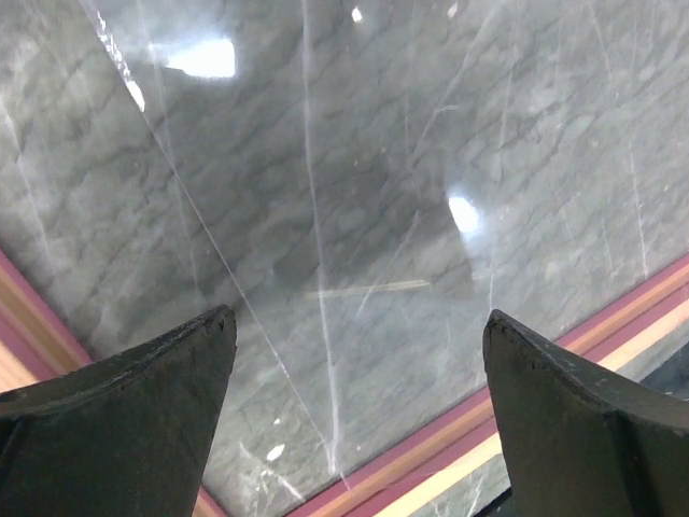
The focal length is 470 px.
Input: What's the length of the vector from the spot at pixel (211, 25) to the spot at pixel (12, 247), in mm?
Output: roughly 77 mm
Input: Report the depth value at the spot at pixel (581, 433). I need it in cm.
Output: roughly 7.4 cm
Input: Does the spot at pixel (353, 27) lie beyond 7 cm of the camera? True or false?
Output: true
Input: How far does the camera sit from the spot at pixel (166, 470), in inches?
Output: roughly 4.1 in
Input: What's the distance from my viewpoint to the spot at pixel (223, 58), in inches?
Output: roughly 5.0 in
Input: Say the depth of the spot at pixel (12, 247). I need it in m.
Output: roughly 0.125 m
